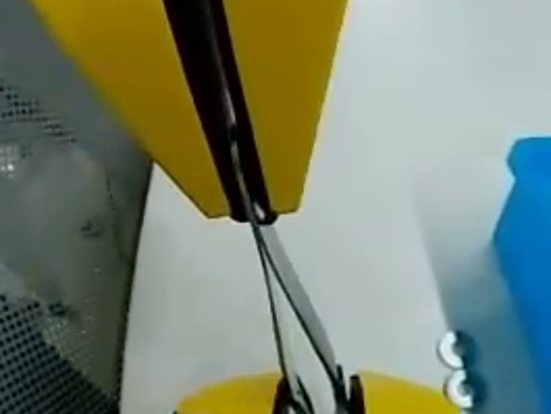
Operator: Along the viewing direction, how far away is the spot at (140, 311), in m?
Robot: About 0.177 m.
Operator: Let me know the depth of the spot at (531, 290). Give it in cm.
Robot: About 14.8 cm.
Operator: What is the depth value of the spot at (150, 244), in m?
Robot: About 0.200 m.
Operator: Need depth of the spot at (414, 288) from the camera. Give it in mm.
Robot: About 176 mm.
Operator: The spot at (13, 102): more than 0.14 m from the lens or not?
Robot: Yes.
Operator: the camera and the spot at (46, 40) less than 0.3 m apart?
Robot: Yes.
